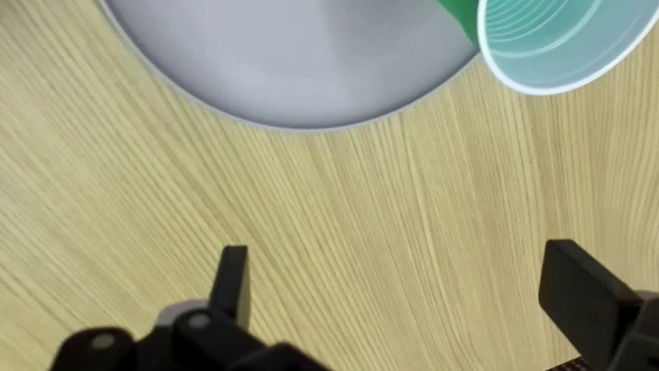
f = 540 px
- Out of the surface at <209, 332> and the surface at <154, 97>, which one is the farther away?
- That's the surface at <154, 97>.
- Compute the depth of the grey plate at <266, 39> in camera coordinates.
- I'd say 33.0 centimeters.
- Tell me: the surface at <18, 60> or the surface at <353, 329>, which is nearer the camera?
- That would be the surface at <18, 60>.
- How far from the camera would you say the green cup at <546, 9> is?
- The green cup at <546, 9> sits about 29.2 centimeters away.
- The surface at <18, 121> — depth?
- Around 32.1 centimeters.
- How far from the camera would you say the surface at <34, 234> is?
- Estimated at 36.7 centimeters.
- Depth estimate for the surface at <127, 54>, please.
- Estimated at 31.7 centimeters.
